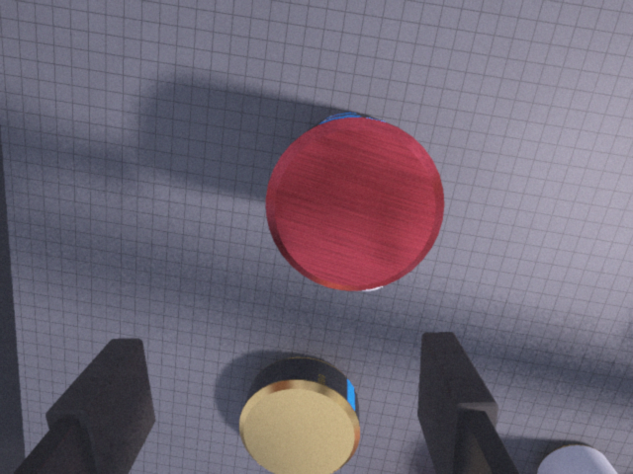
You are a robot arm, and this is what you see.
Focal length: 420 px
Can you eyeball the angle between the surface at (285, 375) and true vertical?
about 1 degree
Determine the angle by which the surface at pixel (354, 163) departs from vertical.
about 90 degrees
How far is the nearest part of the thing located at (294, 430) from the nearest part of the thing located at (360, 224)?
about 10.9 centimetres
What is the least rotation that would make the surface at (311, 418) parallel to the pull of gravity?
about 90 degrees
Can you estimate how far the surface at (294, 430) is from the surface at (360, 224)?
about 19.6 centimetres
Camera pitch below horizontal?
about 72 degrees
